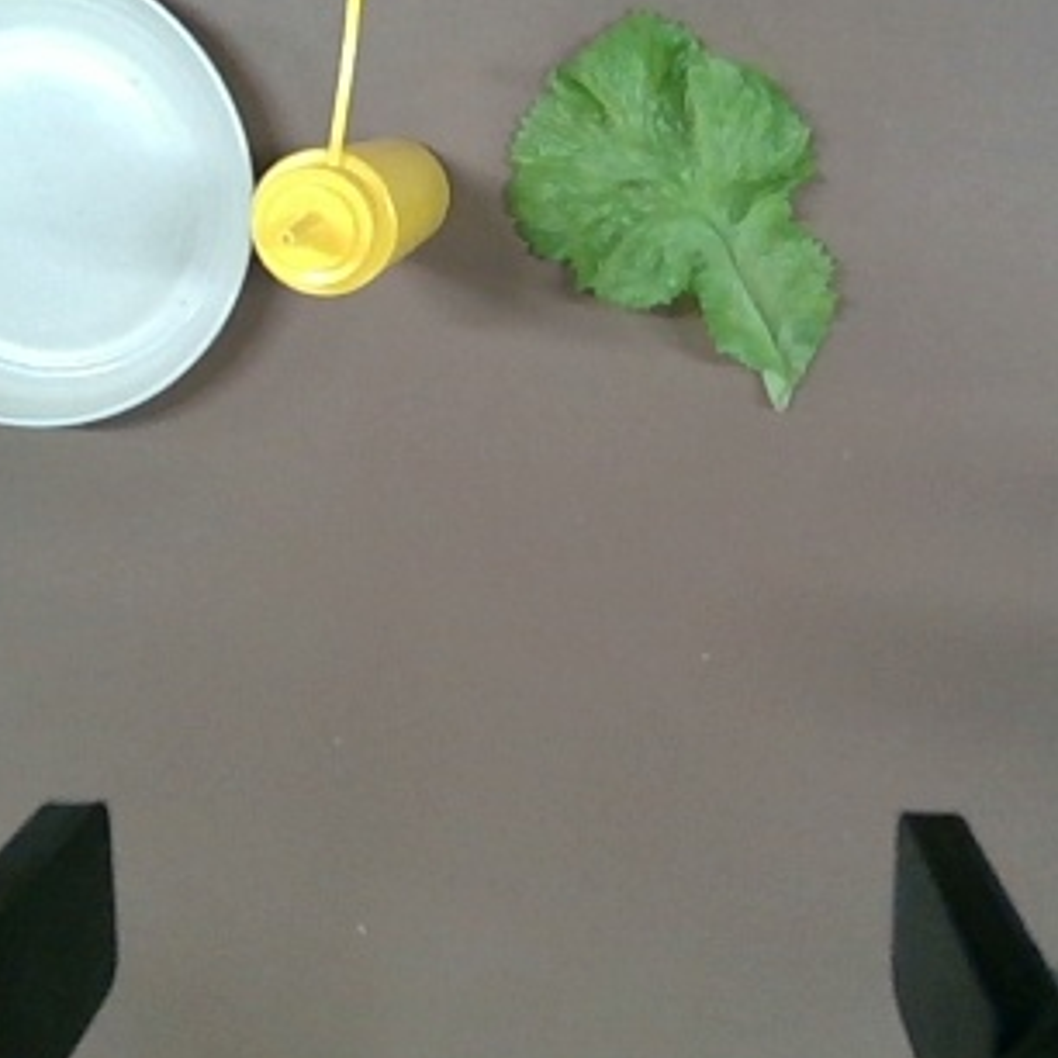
To carry the ruffled green lettuce leaf over to the yellow squeeze bottle at [347, 212], should the arm head toward the right side of the frame?
no
If a zoomed-in crop is centered on the ruffled green lettuce leaf and I want it on the yellow squeeze bottle at [347, 212] instead, which way do I slide the crop, left or right?
left
